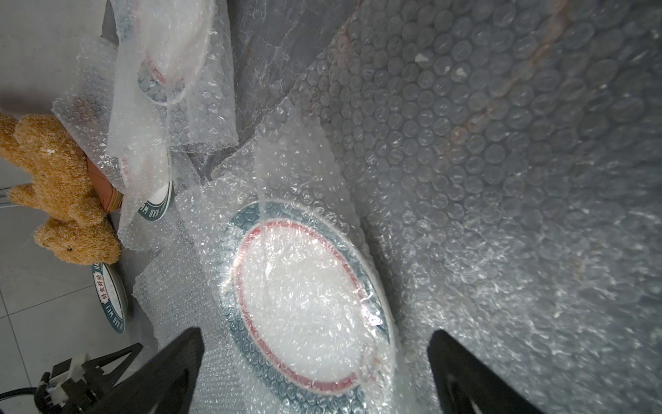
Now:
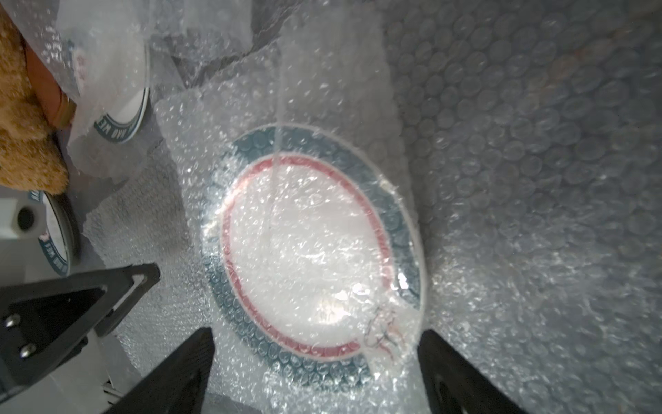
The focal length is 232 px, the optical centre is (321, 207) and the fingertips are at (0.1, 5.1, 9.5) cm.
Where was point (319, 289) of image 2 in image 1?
[313, 331]
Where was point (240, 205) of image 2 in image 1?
[244, 265]
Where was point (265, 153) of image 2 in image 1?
[255, 223]
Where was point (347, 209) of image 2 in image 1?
[320, 263]
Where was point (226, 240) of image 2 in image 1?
[239, 293]
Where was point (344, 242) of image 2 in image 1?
[321, 290]
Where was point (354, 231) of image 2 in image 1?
[327, 281]
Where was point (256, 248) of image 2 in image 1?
[261, 299]
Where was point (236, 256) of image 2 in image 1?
[248, 306]
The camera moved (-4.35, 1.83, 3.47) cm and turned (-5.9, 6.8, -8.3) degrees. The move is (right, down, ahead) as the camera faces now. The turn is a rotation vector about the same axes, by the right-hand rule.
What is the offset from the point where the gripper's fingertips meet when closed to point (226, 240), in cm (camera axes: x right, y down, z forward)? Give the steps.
Match in image 1: (239, 293)
Lens distortion: small
Without the rotation = (239, 293) rotated by (5.9, -6.8, 8.3) degrees = (199, 256)
Disparity in x = 199 - 226 = -27 px
Pixels from centre = 199 - 321 = -122 px
Depth = (focal length * move right - pixels from centre * move ahead) / disparity = (232 * (-4.35) - (-122) * 3.47) / (-27) = (-1009.2 - (-423.34)) / (-27) = -585.86 / (-27) = 21.7 cm
Right of the camera ~ -8.9 cm
Down from the camera ~ 2.9 cm
From the fingertips = (right, down, depth) - fingertips = (-8.9, 2.9, 21.7) - (0.1, 5.1, 9.5) = (-9.0, -2.2, 12.2) cm
Is that point where the fingertips would close? no
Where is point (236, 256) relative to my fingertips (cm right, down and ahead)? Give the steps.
Match in image 1: (248, 306)
Lens distortion: small
Without the rotation = (248, 306) rotated by (5.9, -6.8, 8.3) degrees = (208, 269)
Disparity in x = 208 - 236 = -28 px
Pixels from centre = 208 - 321 = -113 px
Depth = (focal length * move right - pixels from centre * move ahead) / disparity = (232 * (-4.35) - (-113) * 3.47) / (-28) = (-1009.2 - (-392.11)) / (-28) = -617.09 / (-28) = 22.0 cm
Right of the camera ~ -8.1 cm
Down from the camera ~ 4.4 cm
From the fingertips = (right, down, depth) - fingertips = (-8.1, 4.4, 22.0) - (0.1, 5.1, 9.5) = (-8.2, -0.7, 12.5) cm
Is that point where the fingertips would close? no
